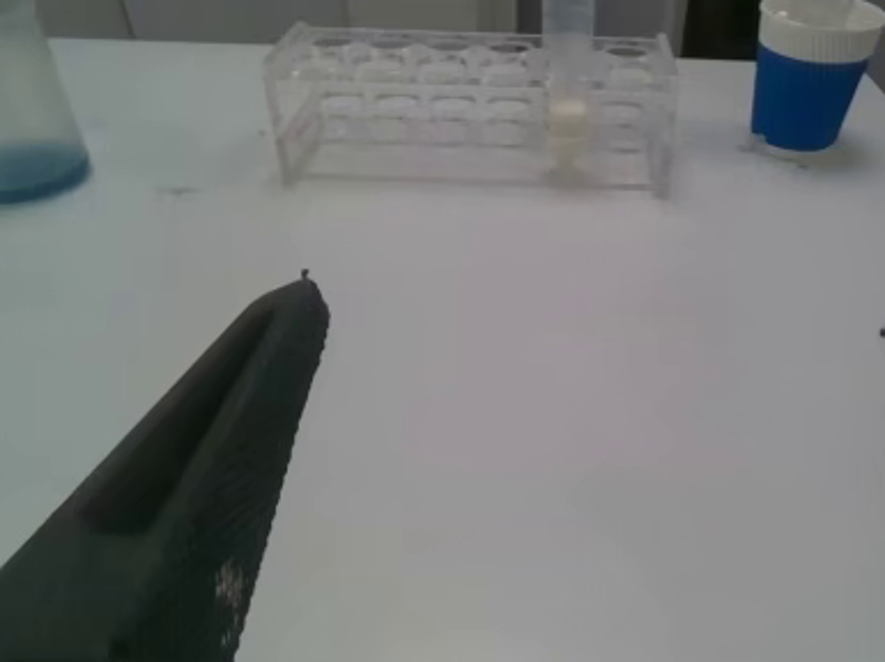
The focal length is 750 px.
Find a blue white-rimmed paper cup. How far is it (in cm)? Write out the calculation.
Location: (812, 58)
Edges: (758, 68), (861, 78)
Span in the image = √((861 - 758)² + (78 - 68)²) = 103 px
Actual span ≈ 6.4 cm
Distance = focal length × actual span / span in the image = 750 × 6.4 / 103 = 46.6 cm
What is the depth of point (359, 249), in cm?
40.6
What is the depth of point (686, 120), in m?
0.543
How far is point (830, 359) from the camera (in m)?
0.346
